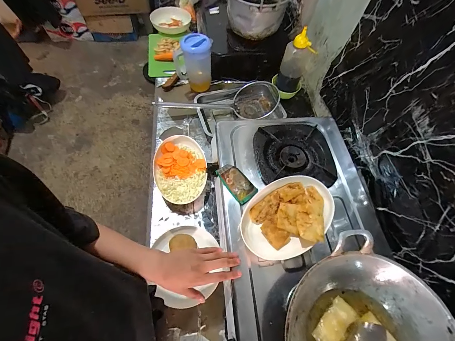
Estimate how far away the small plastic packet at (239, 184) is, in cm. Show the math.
Opposite edges: (221, 167), (250, 199)
True span ≈ 11.1 cm
Apparent span = √((250 − 221)² + (199 − 167)²) = 43 px
Focal length ≈ 230 px
Depth = focal length × true span ÷ apparent span = 230 × 11.1 ÷ 43 = 59.4 cm
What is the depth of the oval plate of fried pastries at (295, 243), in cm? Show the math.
Opposite edges: (240, 218), (333, 218)
True span ≈ 21.0 cm
Apparent span = 333 − 240 = 93 px
Depth = focal length × true span ÷ apparent span = 230 × 21.0 ÷ 93 = 51.9 cm
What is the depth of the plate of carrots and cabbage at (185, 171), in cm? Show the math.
Opposite edges: (179, 134), (179, 205)
True span ≈ 22.0 cm
Apparent span = 205 − 134 = 71 px
Depth = focal length × true span ÷ apparent span = 230 × 22.0 ÷ 71 = 71.3 cm
